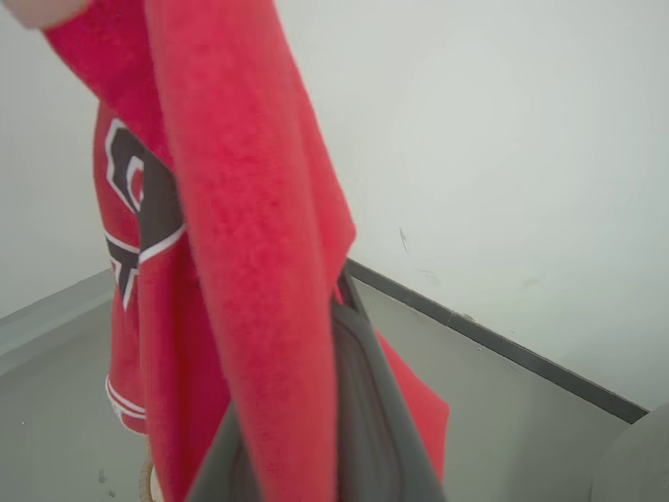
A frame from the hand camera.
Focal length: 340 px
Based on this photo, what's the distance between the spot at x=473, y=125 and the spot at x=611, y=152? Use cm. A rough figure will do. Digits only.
21
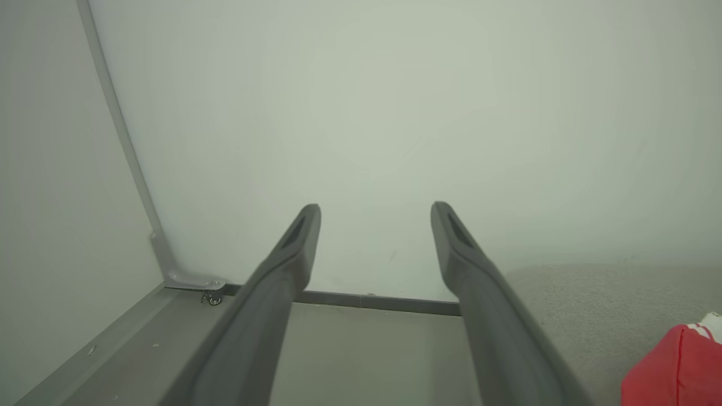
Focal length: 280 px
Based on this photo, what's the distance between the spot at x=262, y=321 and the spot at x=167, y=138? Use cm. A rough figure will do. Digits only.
90
